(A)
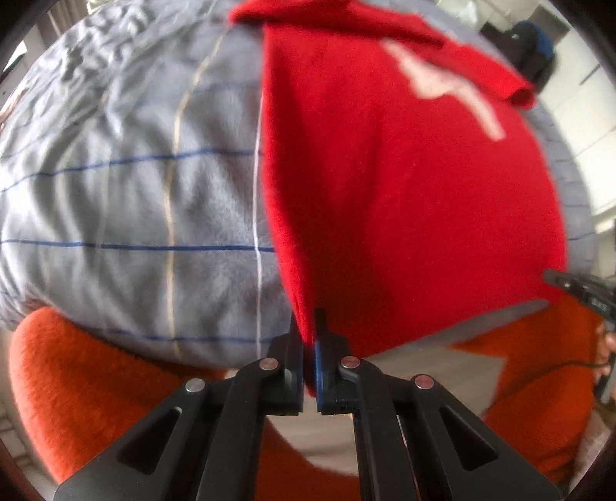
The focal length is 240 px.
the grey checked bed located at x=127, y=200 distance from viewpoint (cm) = 9
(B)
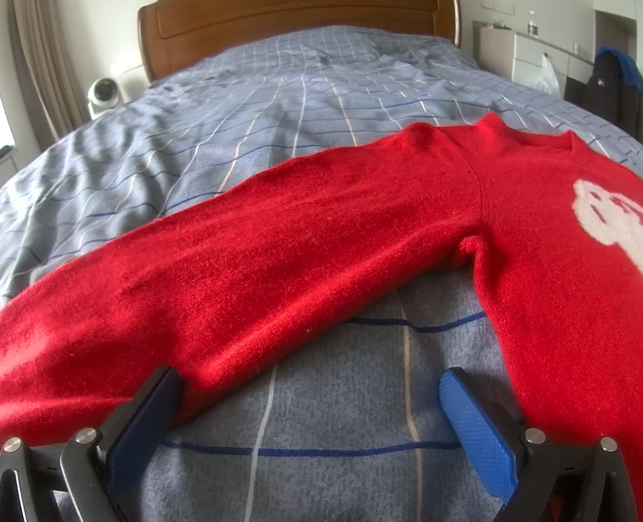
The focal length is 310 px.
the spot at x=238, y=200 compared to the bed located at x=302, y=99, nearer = spot at x=238, y=200
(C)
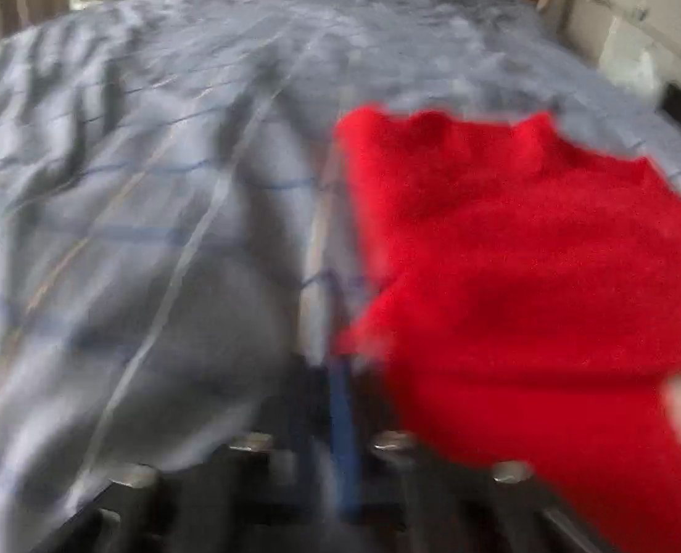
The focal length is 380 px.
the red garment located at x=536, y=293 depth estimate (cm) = 13
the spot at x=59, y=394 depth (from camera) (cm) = 9
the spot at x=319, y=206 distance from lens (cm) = 16
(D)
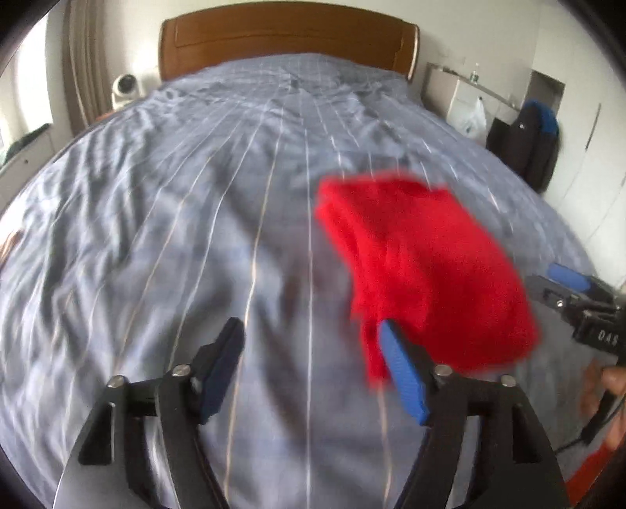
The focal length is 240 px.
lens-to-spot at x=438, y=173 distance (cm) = 36
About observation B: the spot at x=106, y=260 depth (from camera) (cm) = 12
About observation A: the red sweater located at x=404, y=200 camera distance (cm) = 13
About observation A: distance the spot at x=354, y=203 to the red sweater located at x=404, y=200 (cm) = 3
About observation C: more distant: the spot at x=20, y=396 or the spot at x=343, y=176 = spot at x=343, y=176
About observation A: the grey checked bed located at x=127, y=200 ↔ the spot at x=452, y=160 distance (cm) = 21
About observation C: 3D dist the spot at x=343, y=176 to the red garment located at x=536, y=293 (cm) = 10
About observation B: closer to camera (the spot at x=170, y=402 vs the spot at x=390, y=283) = spot at x=170, y=402
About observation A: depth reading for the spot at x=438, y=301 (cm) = 13
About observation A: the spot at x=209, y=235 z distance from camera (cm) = 11
